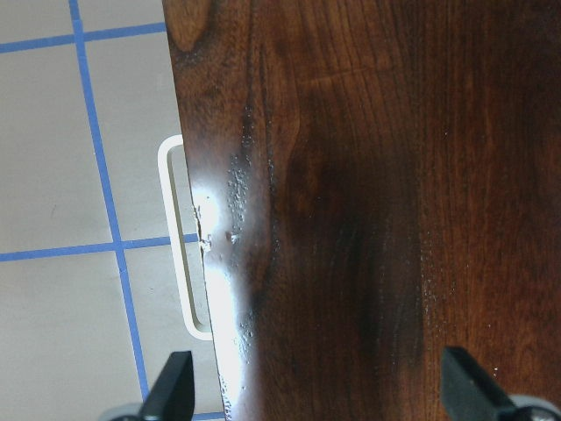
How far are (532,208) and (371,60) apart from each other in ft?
0.457

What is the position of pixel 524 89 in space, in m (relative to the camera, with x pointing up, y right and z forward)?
(0.073, 0.144, 0.249)

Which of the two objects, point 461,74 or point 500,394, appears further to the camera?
point 461,74

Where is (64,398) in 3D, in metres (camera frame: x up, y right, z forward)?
(-0.260, -0.307, 0.561)

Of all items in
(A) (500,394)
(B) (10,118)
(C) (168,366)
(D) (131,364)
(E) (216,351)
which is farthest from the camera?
(D) (131,364)

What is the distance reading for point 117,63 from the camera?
45.8 centimetres

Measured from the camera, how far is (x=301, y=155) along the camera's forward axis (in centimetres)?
25.8

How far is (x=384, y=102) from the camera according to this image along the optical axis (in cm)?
25.2

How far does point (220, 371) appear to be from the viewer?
286mm

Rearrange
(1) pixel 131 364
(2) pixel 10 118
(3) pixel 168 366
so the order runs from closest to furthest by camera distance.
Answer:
(3) pixel 168 366, (2) pixel 10 118, (1) pixel 131 364

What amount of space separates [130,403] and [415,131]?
0.526m

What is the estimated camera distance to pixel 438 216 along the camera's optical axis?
26.3cm

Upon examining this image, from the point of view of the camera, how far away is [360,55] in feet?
0.812

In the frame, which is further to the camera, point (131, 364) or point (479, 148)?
point (131, 364)

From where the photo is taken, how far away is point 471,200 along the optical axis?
0.857 feet

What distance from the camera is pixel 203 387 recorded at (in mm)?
552

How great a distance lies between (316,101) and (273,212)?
7.5 cm

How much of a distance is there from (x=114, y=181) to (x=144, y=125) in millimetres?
77

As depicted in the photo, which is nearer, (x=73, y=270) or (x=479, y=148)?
(x=479, y=148)

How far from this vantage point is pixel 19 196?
492 mm

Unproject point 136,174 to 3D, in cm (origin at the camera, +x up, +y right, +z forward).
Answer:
(4.1, -17.9, 48.4)

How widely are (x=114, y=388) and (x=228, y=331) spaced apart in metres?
0.371

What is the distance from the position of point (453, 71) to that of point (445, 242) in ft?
0.350
